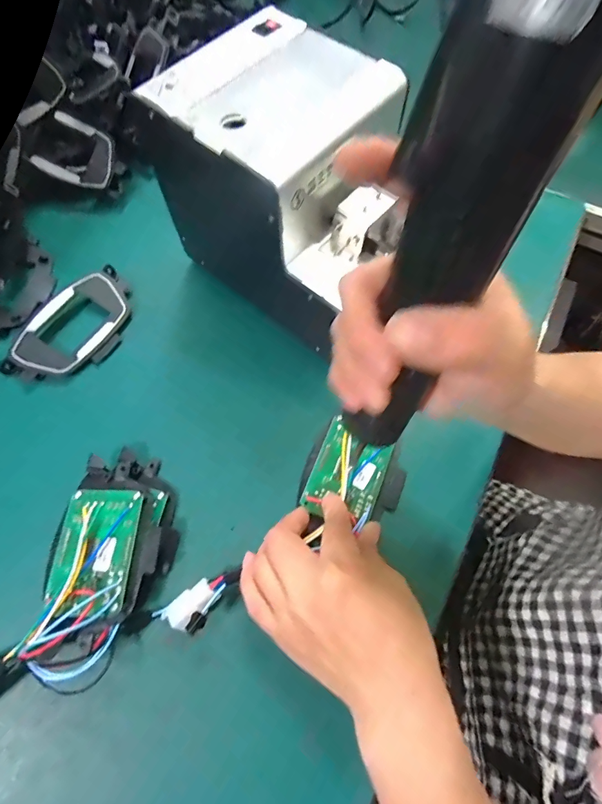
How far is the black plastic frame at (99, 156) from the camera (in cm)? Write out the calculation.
Edges: (34, 154), (104, 189)
Actual size ≈ 7.7 cm
Size in pixels = √((104 - 34)² + (189 - 154)²) = 78 px
Focal length ≈ 400 px
Distance = focal length × actual size / size in pixels = 400 × 7.7 / 78 = 39.5 cm
